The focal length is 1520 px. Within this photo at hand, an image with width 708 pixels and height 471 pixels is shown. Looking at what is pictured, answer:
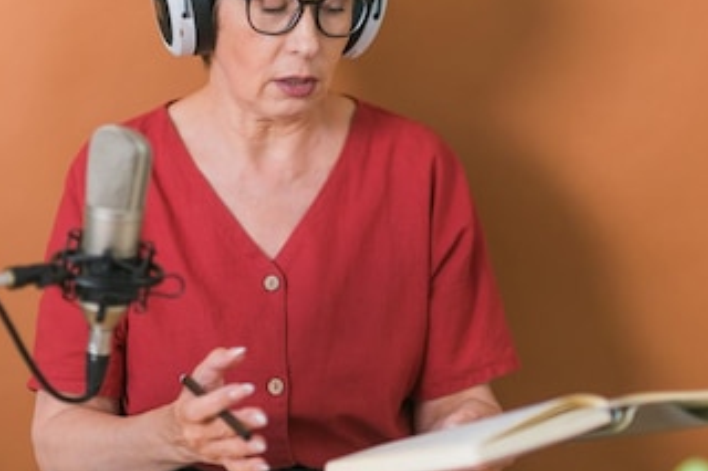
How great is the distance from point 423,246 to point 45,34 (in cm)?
61

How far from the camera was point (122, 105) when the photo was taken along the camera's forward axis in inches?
83.8

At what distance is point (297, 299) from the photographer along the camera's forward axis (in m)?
1.88

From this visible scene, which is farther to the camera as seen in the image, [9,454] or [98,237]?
[9,454]

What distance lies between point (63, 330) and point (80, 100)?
42cm

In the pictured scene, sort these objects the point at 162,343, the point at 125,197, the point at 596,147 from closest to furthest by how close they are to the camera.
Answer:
the point at 125,197
the point at 162,343
the point at 596,147

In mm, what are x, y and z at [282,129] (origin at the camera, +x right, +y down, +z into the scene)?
(-92, -135, 1930)

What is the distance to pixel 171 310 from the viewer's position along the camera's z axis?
186 cm

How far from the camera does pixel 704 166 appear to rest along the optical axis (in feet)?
7.27

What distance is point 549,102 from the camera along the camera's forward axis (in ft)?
7.16

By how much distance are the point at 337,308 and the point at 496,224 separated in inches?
16.4

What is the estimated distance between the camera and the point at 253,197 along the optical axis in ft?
6.28

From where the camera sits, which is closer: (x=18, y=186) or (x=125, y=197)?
(x=125, y=197)

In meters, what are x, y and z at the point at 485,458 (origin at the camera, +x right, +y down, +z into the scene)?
(0.11, 0.19, 1.33)

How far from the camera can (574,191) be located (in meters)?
2.22

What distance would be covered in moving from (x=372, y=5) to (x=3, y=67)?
1.89 ft

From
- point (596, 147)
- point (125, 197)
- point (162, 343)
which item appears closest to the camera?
point (125, 197)

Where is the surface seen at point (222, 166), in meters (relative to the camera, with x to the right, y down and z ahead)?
(-0.17, -0.09, 1.92)

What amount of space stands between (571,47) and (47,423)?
36.0 inches

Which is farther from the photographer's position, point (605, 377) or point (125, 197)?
point (605, 377)

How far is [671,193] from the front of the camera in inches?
87.5

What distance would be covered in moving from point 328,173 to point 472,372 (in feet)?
1.03

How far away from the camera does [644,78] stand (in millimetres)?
2180
